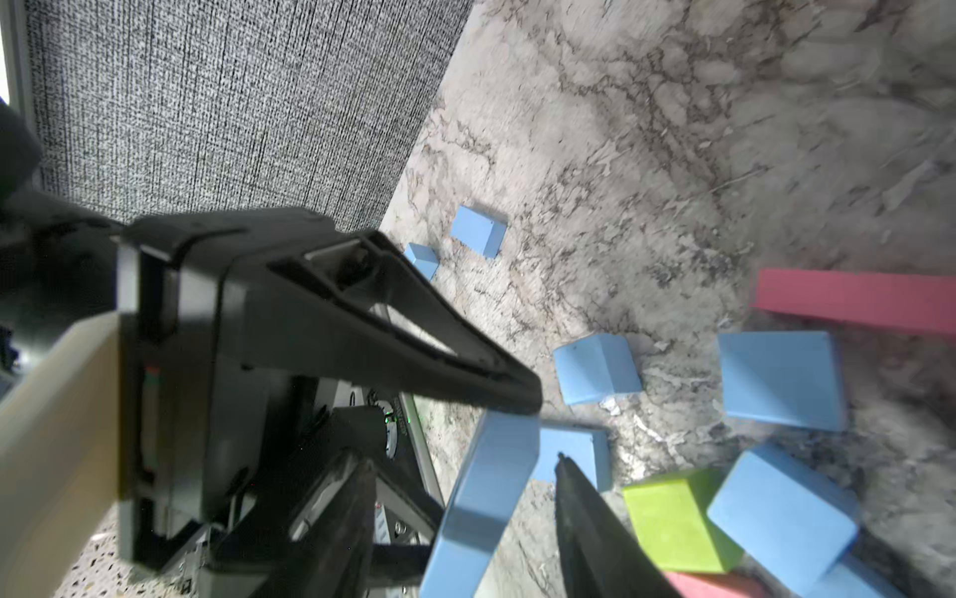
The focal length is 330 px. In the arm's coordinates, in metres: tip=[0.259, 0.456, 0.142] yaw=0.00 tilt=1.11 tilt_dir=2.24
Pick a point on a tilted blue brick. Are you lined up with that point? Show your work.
Tilted blue brick: at (482, 496)
Going straight down, the gripper lands at: (665, 449)
Error right in the image: about 0.008 m (measured parallel to the ground, though from here the point appears left of the landing spot)
Error up in the image: about -0.002 m
Image right, in the arm's axes = (cos(yaw), sin(yaw)) = (cos(0.00), sin(0.00)) = (1.000, 0.000)
Image up, in the arm's axes = (-sin(yaw), cos(yaw)) = (0.000, 1.000)
Move = error right * image right + error up * image up = 0.008 * (1.000, 0.000) + (-0.002) * (0.000, 1.000) = (0.008, -0.002) m
Goal = tip + move = (0.259, 0.456) + (0.008, -0.002) = (0.267, 0.454) m
Length of the move = sqrt(0.008^2 + (-0.002)^2) = 0.008 m
Lined up (within 0.02 m)? 0.008 < 0.02, so yes
